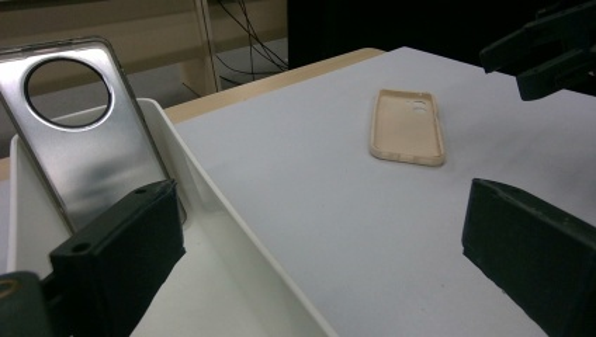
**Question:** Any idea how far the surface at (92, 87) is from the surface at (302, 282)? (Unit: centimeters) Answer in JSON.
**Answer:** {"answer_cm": 250.9}

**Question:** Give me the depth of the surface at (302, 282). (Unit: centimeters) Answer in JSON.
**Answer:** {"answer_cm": 22.9}

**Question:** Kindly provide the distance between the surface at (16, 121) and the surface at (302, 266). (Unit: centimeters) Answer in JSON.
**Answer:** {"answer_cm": 22.7}

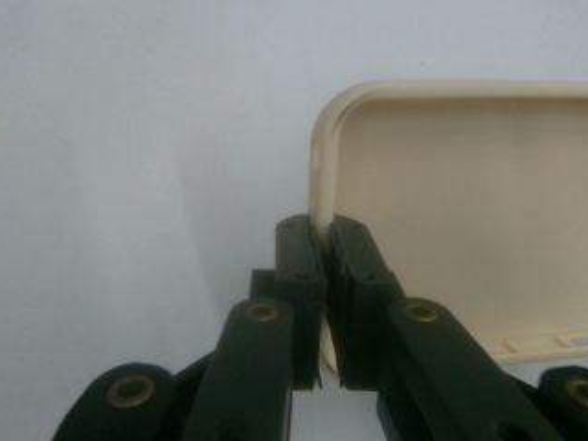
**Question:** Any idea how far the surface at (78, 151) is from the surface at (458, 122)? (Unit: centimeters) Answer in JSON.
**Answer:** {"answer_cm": 14.9}

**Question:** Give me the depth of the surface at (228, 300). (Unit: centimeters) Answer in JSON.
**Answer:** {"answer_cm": 16.2}

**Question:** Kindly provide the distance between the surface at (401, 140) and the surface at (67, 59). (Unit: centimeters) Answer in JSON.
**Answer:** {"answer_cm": 16.2}

